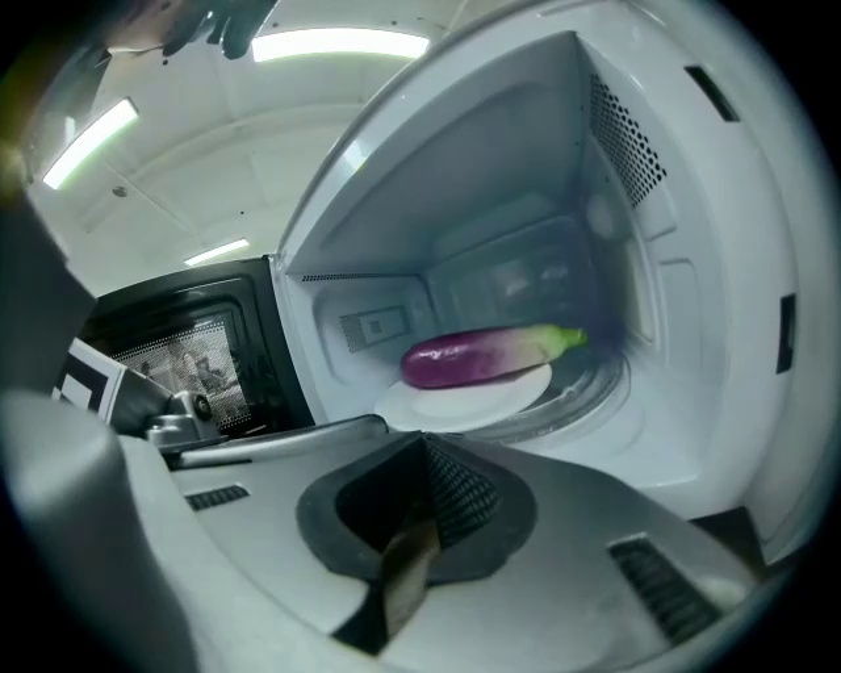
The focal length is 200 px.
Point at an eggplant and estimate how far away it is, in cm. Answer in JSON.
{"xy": [463, 358], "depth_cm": 15.9}
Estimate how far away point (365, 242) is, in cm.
19.1
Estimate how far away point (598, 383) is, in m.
0.116
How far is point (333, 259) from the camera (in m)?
0.198
